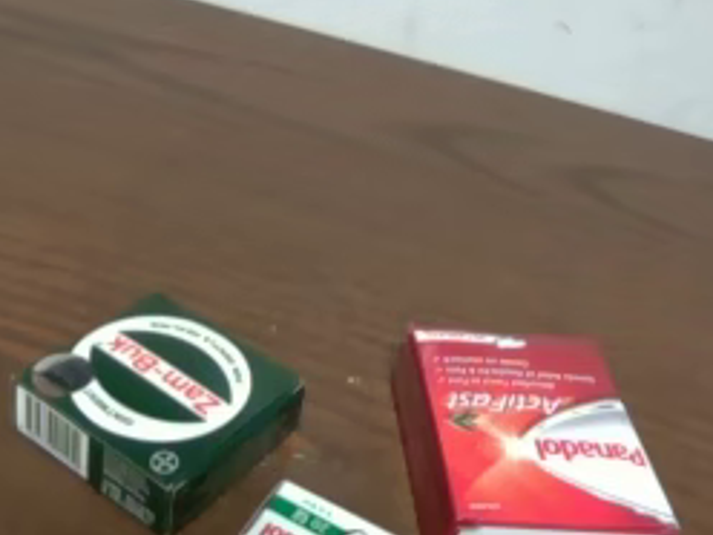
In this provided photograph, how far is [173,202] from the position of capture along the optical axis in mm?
416

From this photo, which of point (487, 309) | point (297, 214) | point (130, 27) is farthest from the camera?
point (130, 27)

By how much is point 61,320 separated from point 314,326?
0.10m

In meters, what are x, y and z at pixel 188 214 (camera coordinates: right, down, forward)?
(-0.074, -0.023, 0.412)

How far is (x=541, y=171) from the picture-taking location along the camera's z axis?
512 millimetres

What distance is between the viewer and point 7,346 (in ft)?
1.06

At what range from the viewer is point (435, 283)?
0.41 metres

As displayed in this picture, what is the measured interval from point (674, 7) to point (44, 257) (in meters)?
0.39

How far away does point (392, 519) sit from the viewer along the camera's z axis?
0.961 feet

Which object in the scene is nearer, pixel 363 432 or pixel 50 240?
pixel 363 432

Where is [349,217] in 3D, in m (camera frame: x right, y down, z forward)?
(-0.003, -0.023, 0.435)

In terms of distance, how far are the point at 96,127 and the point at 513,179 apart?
0.21 meters

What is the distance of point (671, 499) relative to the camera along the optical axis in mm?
325

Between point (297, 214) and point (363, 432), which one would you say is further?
point (297, 214)

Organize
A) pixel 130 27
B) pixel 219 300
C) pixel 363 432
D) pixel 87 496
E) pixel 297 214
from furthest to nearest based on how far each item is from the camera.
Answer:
pixel 130 27 > pixel 297 214 > pixel 219 300 > pixel 363 432 > pixel 87 496

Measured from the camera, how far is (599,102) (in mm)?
591

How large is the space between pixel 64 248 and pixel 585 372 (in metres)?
0.21

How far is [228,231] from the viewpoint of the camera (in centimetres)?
40.5

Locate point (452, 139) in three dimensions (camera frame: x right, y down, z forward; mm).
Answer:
(53, -70, 520)

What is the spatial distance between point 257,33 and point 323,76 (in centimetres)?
6.2

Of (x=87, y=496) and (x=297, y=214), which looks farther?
(x=297, y=214)

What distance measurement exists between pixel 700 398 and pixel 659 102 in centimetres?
26.4

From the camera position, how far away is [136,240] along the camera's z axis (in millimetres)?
388
